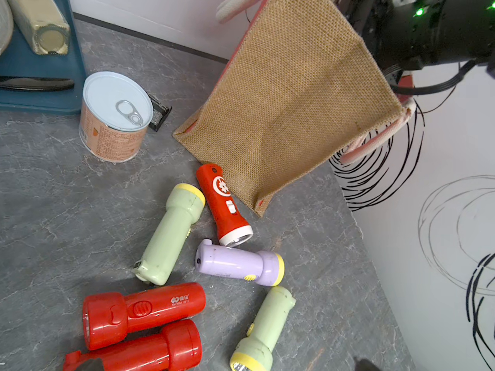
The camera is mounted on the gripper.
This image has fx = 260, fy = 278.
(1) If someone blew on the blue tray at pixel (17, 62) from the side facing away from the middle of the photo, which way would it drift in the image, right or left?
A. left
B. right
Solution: B
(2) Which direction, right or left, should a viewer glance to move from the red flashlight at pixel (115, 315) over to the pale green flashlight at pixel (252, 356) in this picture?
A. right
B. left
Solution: A
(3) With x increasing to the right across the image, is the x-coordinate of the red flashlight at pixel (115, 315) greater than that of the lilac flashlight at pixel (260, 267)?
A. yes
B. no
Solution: B
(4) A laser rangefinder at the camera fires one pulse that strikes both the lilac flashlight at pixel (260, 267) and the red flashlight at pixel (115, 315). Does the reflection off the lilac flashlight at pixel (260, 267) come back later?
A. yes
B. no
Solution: A
